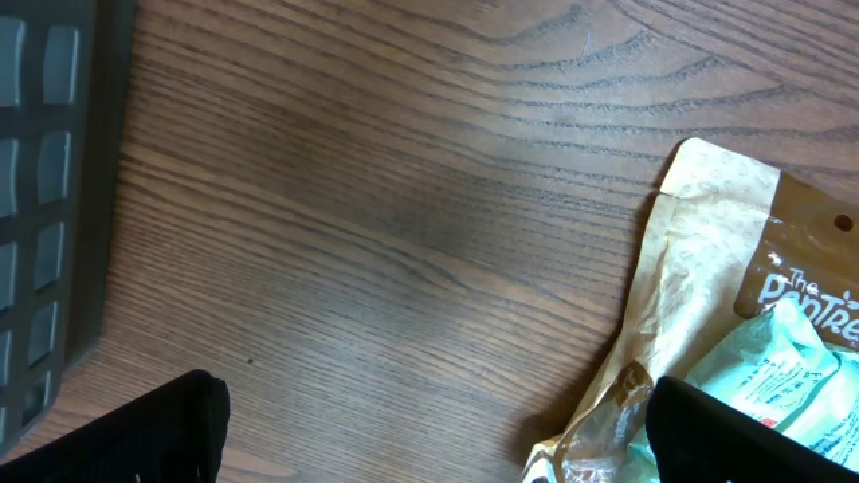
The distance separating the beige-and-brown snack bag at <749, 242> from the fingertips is 16.9 cm.
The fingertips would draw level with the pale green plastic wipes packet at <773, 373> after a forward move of 4.9 cm.
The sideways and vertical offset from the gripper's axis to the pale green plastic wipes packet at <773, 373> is 12.5 cm to the right and 3.9 cm down.
